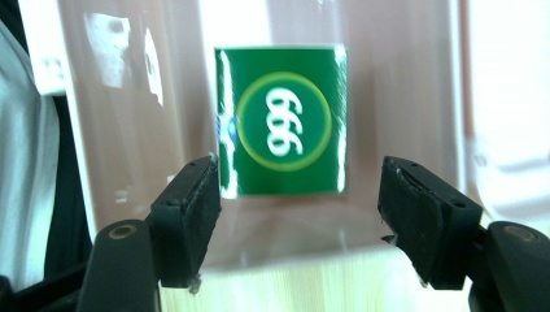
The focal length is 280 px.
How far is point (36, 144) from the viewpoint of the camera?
26.7 centimetres

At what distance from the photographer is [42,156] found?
272 millimetres

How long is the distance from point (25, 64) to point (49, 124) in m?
0.06

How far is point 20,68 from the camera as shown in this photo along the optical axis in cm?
25.6

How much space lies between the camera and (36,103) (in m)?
0.27

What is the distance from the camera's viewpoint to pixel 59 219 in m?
0.30

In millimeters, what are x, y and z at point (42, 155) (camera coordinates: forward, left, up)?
(272, 226, 0)

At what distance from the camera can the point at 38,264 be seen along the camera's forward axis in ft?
0.97

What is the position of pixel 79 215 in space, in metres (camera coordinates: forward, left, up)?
(0.303, 0.211, -0.064)

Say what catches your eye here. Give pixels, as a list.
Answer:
- packet (280, 120)

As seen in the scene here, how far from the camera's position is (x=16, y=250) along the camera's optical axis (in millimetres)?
280

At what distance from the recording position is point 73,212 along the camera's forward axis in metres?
0.30
